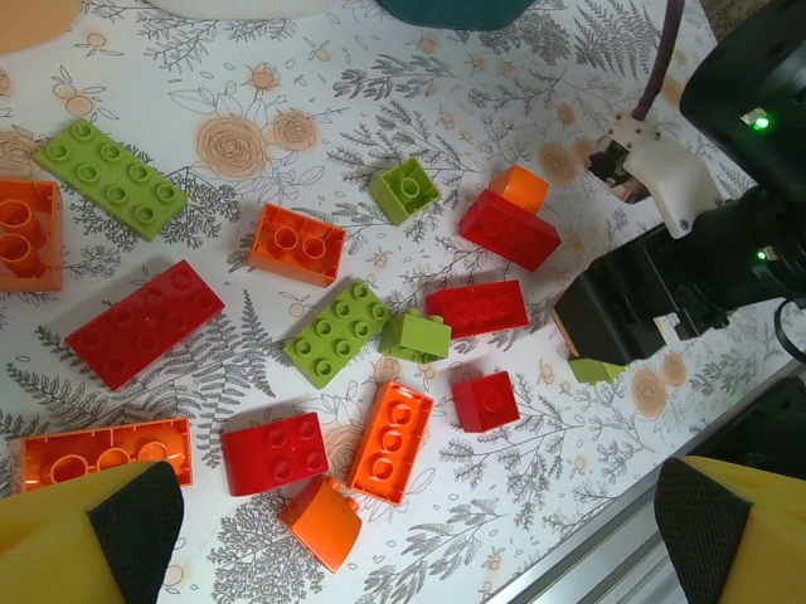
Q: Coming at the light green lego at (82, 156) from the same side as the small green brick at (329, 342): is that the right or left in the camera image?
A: right
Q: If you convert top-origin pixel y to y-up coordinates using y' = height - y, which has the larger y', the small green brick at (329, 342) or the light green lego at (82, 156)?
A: the light green lego
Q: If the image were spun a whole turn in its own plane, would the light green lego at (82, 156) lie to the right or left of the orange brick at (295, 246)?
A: left
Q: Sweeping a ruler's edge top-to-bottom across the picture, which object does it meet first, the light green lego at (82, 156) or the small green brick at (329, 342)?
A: the light green lego
